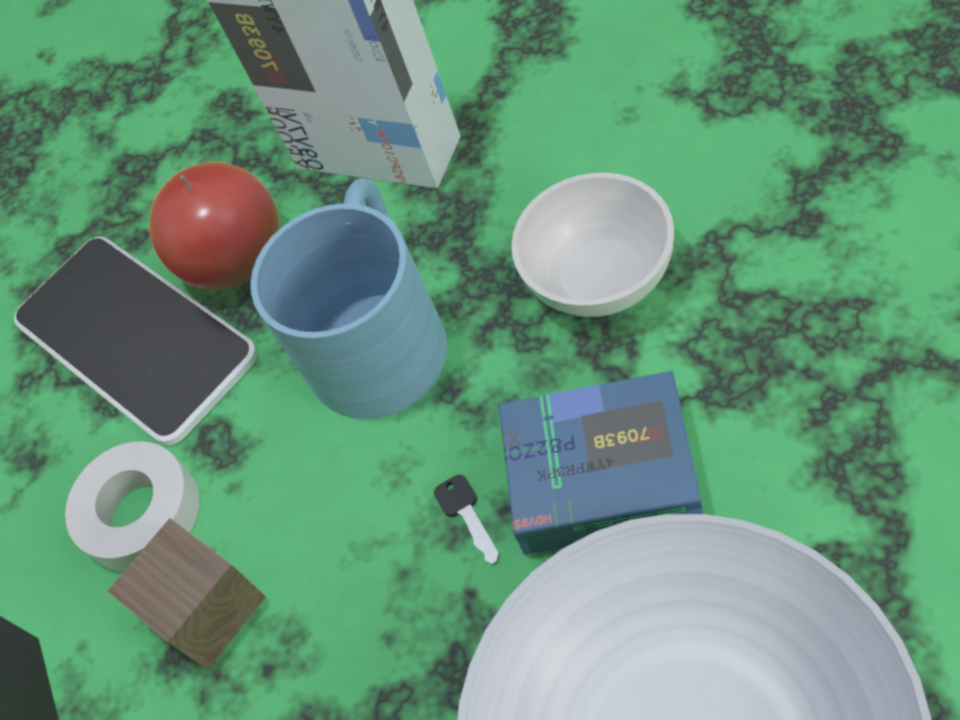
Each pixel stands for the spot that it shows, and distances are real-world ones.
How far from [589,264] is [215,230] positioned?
0.200 m

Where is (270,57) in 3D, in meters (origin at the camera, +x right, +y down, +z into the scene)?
(-0.112, -0.161, 0.632)

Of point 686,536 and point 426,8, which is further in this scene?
point 426,8

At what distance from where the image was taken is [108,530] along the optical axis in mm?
595

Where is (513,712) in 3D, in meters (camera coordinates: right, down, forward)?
(0.014, 0.149, 0.502)

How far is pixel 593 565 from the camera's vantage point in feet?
1.695

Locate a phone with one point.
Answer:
[136, 339]

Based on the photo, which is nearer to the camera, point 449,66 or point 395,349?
point 395,349

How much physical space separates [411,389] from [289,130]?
184 mm

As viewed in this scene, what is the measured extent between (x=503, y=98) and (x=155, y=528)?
323mm

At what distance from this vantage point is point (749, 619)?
0.510 metres

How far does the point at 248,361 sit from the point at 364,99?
155 millimetres

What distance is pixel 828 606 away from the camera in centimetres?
48.9

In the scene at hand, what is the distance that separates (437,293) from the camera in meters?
0.650

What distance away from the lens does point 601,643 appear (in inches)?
20.49

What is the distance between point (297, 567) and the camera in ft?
1.912

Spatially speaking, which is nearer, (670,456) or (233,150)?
(670,456)

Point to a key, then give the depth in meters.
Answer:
[462, 507], 0.576 meters

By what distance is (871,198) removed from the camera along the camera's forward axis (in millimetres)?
619
